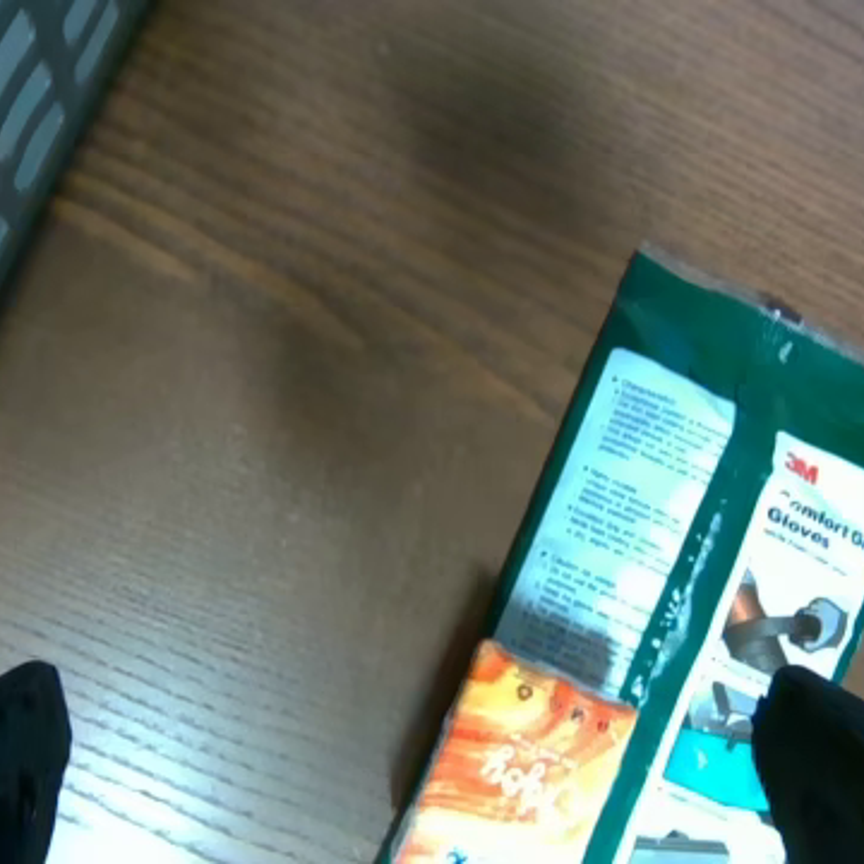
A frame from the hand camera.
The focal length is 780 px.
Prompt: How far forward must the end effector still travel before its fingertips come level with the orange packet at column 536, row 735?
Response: 10.0 centimetres.

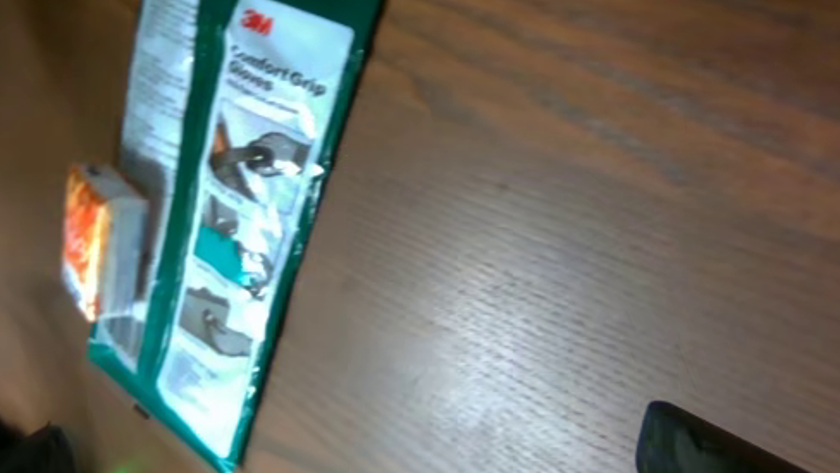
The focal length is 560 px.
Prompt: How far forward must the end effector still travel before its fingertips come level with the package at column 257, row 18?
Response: 19.0 centimetres.

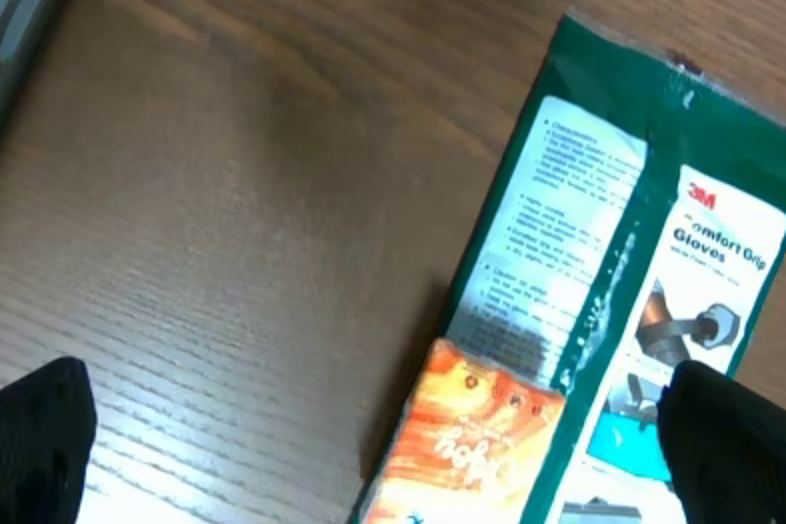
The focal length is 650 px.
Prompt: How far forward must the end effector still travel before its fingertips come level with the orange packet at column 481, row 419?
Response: 10.0 centimetres.

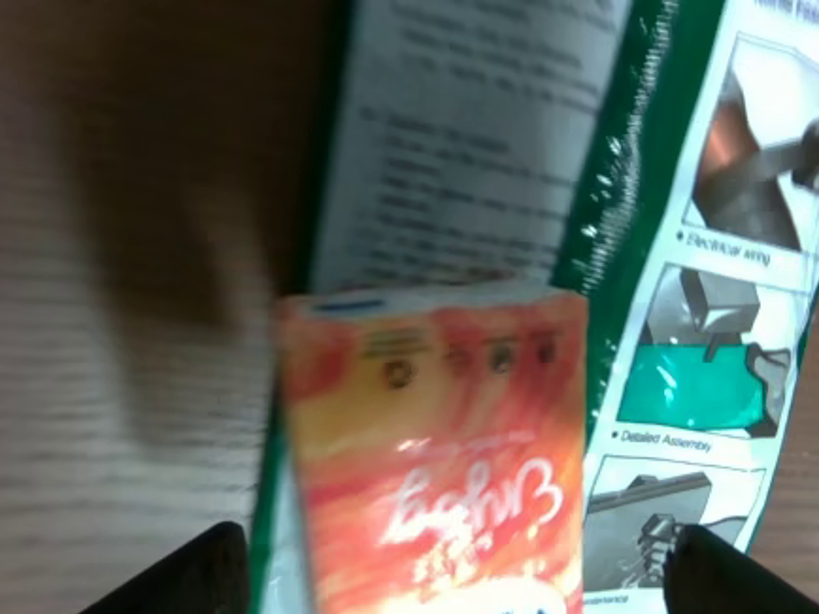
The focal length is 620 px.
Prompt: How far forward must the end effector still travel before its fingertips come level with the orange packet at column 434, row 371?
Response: 1.4 centimetres.

